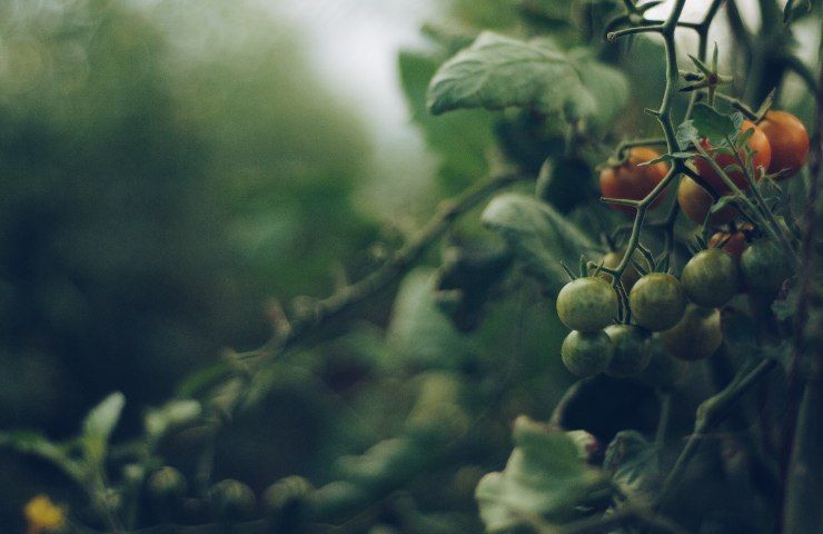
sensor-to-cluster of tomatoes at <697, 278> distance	17.4 inches
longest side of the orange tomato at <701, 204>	1.0 inches
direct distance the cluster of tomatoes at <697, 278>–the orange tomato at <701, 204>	1.6 inches
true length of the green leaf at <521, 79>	3.4 inches
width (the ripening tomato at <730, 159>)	1.2 inches
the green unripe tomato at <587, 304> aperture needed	0.9 inches
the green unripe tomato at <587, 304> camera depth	17.1 inches
